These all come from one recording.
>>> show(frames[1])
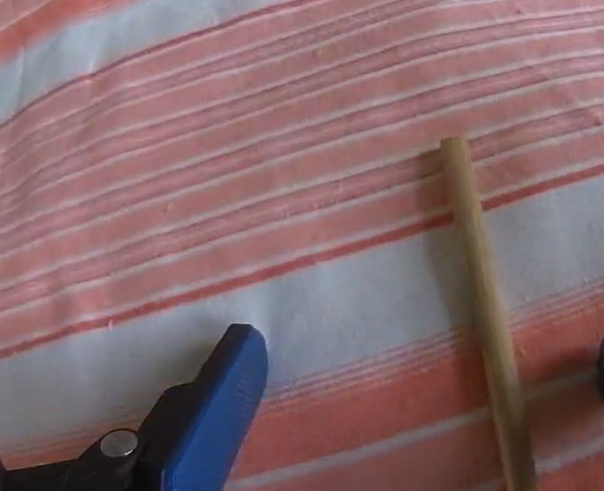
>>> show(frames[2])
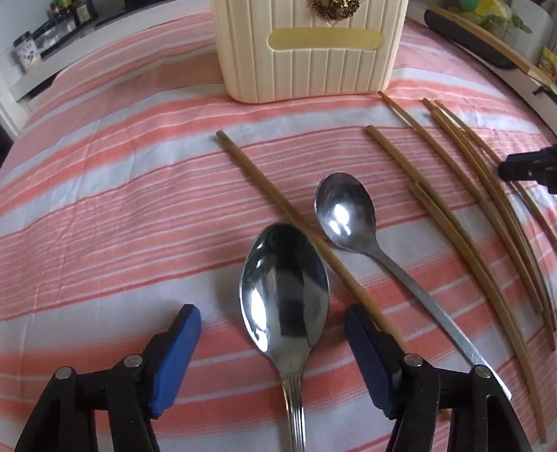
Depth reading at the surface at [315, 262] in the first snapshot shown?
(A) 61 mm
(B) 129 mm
(B) 129 mm
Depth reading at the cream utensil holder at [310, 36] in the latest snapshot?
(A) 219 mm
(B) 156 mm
(B) 156 mm
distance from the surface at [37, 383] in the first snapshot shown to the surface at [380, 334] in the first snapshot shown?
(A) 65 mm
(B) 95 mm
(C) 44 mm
(B) 95 mm
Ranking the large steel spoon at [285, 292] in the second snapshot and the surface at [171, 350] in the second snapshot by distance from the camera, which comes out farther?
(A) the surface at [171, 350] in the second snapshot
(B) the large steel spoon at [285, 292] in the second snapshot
(B) the large steel spoon at [285, 292] in the second snapshot
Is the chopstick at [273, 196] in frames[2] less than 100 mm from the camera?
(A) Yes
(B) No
(B) No
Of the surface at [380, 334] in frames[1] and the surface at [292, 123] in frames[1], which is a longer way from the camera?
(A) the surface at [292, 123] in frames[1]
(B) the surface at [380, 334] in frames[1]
(A) the surface at [292, 123] in frames[1]
